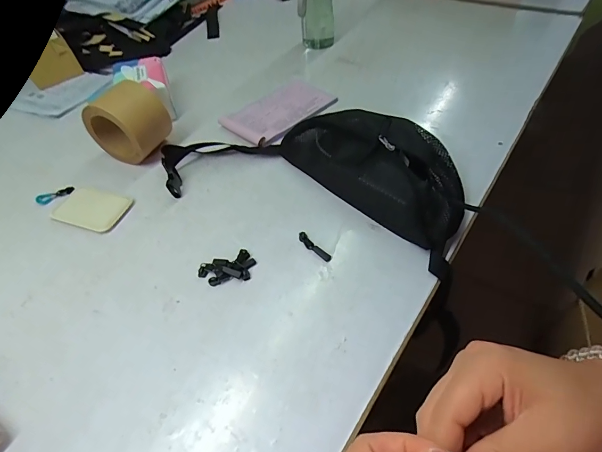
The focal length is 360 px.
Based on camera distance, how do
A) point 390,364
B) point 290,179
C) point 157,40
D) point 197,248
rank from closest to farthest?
point 390,364, point 197,248, point 290,179, point 157,40

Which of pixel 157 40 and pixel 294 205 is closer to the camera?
pixel 294 205

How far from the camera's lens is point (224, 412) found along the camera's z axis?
0.336 m

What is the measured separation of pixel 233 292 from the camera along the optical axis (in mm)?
416

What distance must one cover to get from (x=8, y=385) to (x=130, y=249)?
7.17 inches

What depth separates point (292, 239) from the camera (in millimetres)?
463

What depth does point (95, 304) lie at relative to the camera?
0.421 meters

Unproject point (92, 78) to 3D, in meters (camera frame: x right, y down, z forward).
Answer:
(-0.443, -0.312, 0.761)

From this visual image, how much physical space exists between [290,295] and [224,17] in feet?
2.618

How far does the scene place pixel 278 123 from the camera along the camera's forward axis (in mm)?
601

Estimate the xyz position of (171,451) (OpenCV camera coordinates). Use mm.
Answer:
(-115, 200, 319)

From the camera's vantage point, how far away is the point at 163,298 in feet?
1.378

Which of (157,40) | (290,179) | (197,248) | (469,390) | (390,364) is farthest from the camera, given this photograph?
(157,40)

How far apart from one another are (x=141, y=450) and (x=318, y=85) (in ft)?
2.214

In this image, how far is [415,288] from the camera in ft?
1.325

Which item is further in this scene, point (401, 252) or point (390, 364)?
point (401, 252)

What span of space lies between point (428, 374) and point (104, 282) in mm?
462

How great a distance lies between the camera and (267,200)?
512 mm

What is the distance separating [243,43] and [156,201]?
482mm

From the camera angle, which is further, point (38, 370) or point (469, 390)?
point (38, 370)

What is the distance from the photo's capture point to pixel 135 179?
1.813 ft

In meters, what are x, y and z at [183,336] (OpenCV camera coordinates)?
(-0.127, 0.120, 0.390)

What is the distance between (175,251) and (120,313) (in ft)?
0.306
